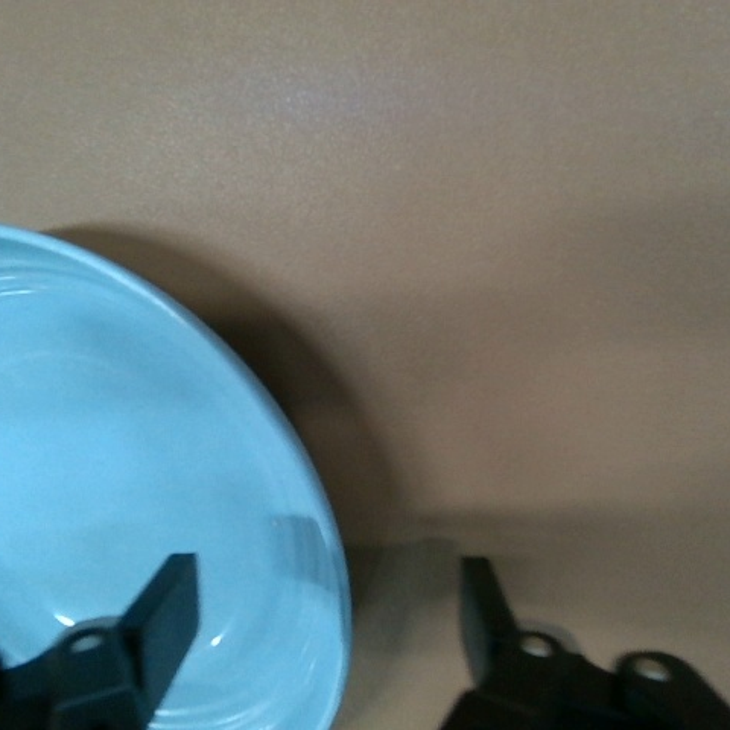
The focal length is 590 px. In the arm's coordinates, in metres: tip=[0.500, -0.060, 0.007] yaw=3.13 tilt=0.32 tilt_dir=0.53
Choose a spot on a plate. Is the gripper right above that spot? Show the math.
Plate: at (63, 458)
Spot straight below the gripper: (333, 581)
Error right in the image: about -0.093 m
Error up in the image: about 0.023 m
Image right, in the arm's axes = (cos(yaw), sin(yaw)) = (cos(3.13), sin(3.13)) = (-1.000, 0.012)
Image up, in the arm's axes = (-sin(yaw), cos(yaw)) = (-0.012, -1.000)
Move = error right * image right + error up * image up = -0.093 * (-1.000, 0.012) + 0.023 * (-0.012, -1.000) = (0.093, -0.024) m
New position = tip + move = (0.500, -0.060) + (0.093, -0.024) = (0.593, -0.084) m
Distance to move = sqrt(0.093^2 + (-0.024)^2) = 0.096 m
Lined up (within 0.02 m)? 0.096 >= 0.02, so no
